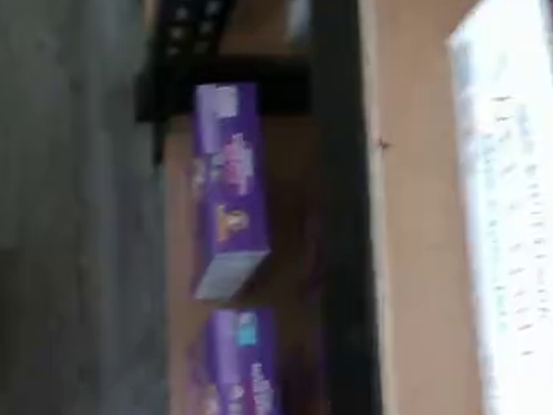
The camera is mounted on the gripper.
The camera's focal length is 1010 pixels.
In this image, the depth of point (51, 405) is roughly 99cm.
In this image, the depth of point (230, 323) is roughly 76cm.
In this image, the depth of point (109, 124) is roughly 109cm.
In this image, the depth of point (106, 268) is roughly 104cm.
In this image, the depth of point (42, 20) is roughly 111cm.
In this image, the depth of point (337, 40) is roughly 37cm.
